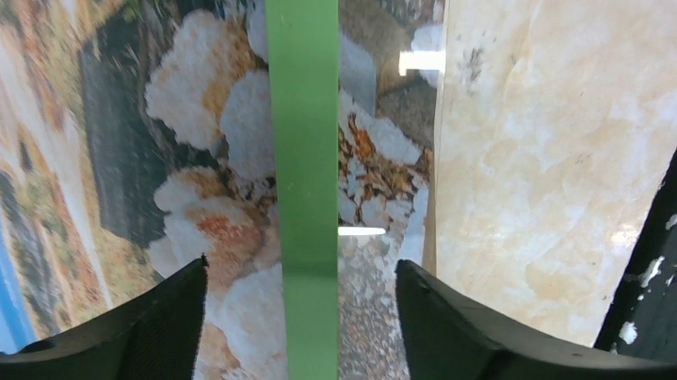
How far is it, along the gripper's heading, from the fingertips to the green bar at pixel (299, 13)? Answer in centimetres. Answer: The forward offset of the green bar at pixel (299, 13) from the gripper's fingertips along the gripper's pointing direction is 3.1 cm.
